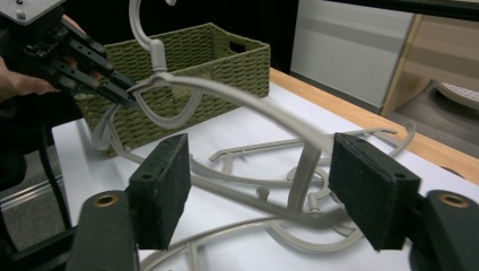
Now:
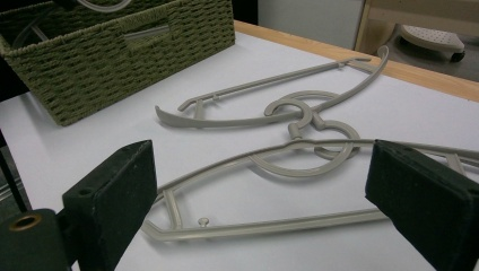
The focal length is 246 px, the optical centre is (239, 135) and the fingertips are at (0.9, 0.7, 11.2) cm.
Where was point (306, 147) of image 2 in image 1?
[323, 220]
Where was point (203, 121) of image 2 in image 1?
[230, 176]
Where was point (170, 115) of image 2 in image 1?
[201, 166]
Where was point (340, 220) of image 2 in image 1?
out of view
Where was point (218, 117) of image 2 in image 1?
[244, 174]
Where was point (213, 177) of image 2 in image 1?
[232, 234]
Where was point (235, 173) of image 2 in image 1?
[253, 233]
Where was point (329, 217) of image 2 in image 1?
out of view
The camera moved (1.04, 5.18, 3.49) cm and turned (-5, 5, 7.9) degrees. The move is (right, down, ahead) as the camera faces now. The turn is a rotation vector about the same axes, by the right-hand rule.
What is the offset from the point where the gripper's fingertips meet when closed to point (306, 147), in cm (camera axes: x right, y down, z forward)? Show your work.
Same point in image 1: (323, 220)
Lens distortion: small
Corrected for the turn = (323, 220) rotated by (5, -5, -7.9) degrees = (307, 185)
Disparity in y = 185 - 147 = 38 px
Pixels from centre = 185 - 135 = 50 px
Depth = (focal length · move down - pixels from centre · move ahead) / disparity = (246 · 5.18 - 50 · 3.49) / 38 = (1274.28 - 174.5) / 38 = 1099.78 / 38 = 28.9 cm
Right of the camera = (x - centre x) · depth / focal length = (306 - 239) · 28.9 / 246 = 7.9 cm
Down from the camera = (y - centre y) · depth / focal length = (147 - 135) · 28.9 / 246 = 1.4 cm
From the fingertips = (right, down, depth) - fingertips = (7.9, 1.4, 28.9) - (0.9, 0.7, 11.2) = (7.0, 0.7, 17.7) cm
Between the fingers? no
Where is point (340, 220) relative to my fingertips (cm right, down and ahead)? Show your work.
Same point in image 1: out of view, so can't triangulate
Estimated depth ≈ 22.8 cm
Right of the camera ≈ 9.5 cm
Down from the camera ≈ 8.0 cm
From the fingertips = (right, down, depth) - fingertips = (9.5, 8.0, 22.8) - (0.9, 0.7, 11.2) = (8.6, 7.3, 11.6) cm
Between the fingers? no
